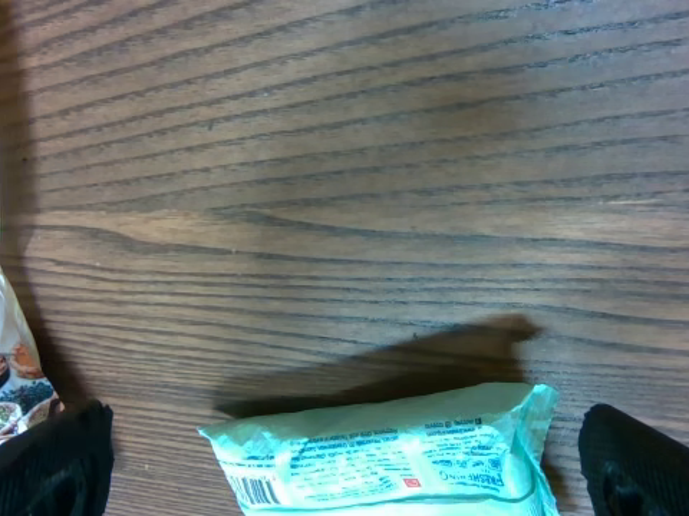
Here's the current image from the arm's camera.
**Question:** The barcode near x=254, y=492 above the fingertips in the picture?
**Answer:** nope

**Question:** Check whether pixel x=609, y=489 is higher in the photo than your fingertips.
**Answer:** nope

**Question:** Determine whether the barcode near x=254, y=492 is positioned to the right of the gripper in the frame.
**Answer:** nope

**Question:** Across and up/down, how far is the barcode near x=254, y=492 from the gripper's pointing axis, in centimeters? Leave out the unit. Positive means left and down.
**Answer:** [3.6, 7.1]

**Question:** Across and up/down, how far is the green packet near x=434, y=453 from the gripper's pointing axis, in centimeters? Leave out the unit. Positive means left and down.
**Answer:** [-2.3, 4.0]

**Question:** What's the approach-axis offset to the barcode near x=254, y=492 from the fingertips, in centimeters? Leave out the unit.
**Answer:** 4.0

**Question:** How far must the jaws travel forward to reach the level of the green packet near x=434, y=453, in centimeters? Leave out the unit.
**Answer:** 3.0

